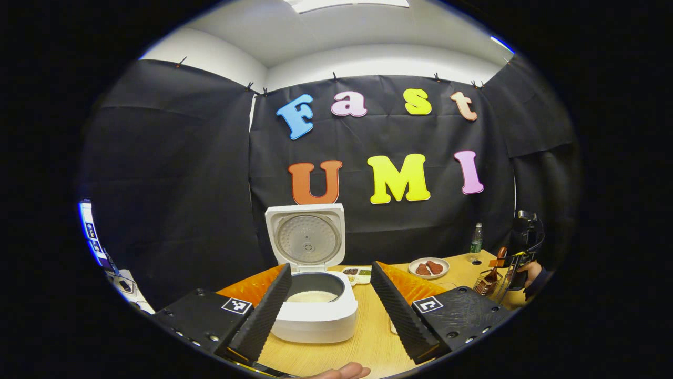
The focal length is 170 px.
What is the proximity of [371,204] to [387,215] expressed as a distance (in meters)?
0.108

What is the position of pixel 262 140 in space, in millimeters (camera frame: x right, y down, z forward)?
(-480, -385, 971)

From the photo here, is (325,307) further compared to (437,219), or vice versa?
(437,219)

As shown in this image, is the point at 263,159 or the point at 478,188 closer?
the point at 478,188

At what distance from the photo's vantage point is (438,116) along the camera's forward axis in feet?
2.675

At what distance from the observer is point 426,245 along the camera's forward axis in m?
0.786

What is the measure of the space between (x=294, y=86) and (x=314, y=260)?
4.226ft

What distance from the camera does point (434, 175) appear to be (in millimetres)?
815

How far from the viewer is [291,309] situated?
246 mm

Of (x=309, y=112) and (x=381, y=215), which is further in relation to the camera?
(x=309, y=112)

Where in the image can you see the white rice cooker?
(315, 321)

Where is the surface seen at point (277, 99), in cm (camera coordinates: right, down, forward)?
(-43.3, -78.2, 100.9)

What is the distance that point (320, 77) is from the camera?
993 mm

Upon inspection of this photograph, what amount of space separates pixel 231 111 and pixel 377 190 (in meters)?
1.047

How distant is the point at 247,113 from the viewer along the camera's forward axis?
2.983 feet

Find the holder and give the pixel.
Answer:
(485, 286)

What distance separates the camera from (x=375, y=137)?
0.894m

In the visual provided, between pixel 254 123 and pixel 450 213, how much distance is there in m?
1.398

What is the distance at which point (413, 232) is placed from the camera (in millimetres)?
808
